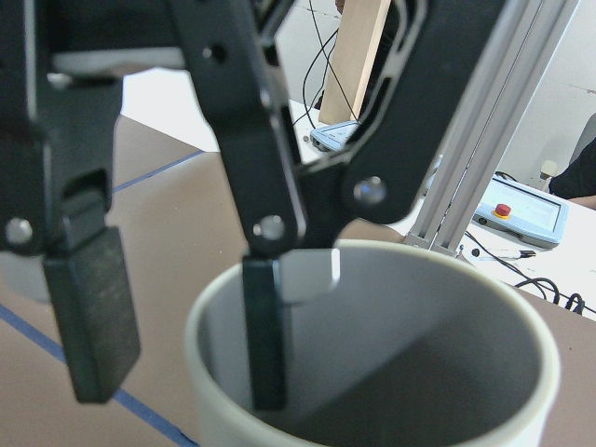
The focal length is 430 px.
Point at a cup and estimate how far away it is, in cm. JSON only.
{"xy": [421, 353], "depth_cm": 14.0}
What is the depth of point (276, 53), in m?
0.09
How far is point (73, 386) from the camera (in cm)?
10.1
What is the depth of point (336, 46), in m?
1.15
